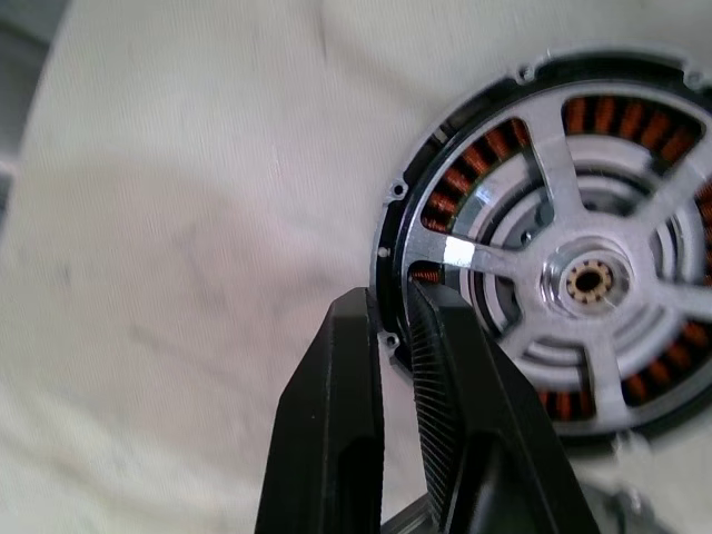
Prompt: I want to know how far pixel (x=92, y=409) is from the spoked rotor at (x=579, y=278). In centimeters, please. Return JSON.
Response: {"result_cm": 16.8}

Prompt: Quick one: pixel (x=92, y=409) nearer the lens than the spoked rotor at (x=579, y=278)? Return JSON.
Response: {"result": false}

Prompt: From the camera's viewpoint, is pixel (x=364, y=325) closer in than pixel (x=565, y=305)? Return JSON.
Response: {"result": true}

Prompt: Compute the depth of pixel (x=108, y=337) in camera coordinates. In centimeters, please. Return JSON.
Response: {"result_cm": 15.2}

Prompt: Q: distance between pixel (x=167, y=33) and pixel (x=108, y=337), in centimeters? Return JSON.
Response: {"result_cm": 10.1}

Prompt: What's nearer the camera in this picture, pixel (x=503, y=276) or pixel (x=219, y=484)? Return JSON.
Response: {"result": "pixel (x=503, y=276)"}

Prompt: Work out how far pixel (x=167, y=33) is from the camera's viewpoint. In centimeters, please. Return JSON.
Response: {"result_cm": 12.7}

Prompt: Please compute the straight-line distance between pixel (x=565, y=305) and pixel (x=364, y=325). In centimeters, please. Return JSON.
Response: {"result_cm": 6.1}

